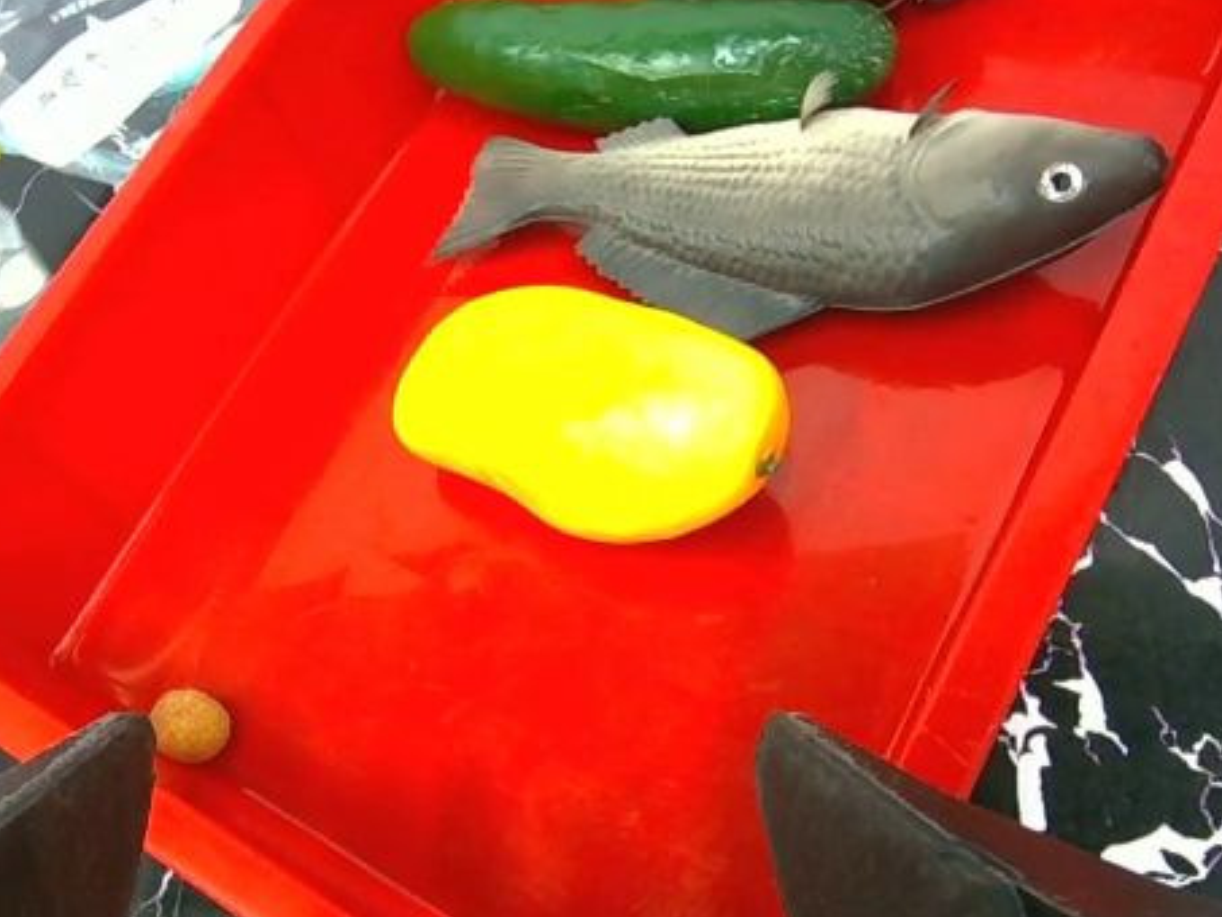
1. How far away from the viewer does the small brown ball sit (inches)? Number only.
12.4
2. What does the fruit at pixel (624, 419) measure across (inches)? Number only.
2.5
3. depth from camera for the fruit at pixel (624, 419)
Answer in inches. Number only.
10.7
